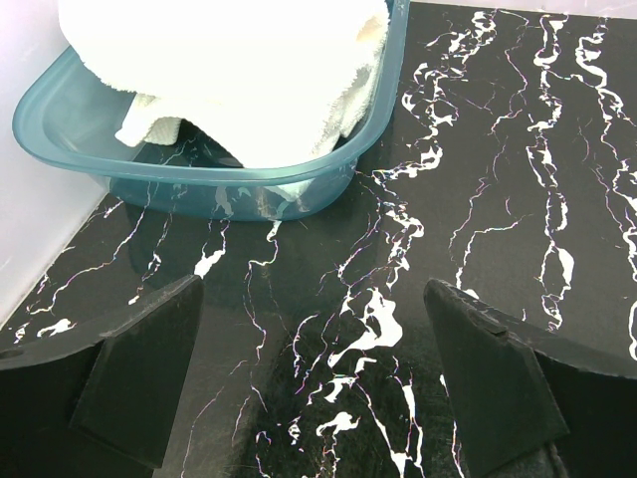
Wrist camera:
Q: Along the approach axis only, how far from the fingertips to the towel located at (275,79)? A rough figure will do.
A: around 16 cm
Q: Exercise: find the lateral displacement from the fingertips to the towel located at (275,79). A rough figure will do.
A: left: 3 cm
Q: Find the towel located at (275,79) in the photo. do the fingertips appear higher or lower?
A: lower
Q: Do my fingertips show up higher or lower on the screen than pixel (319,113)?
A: lower
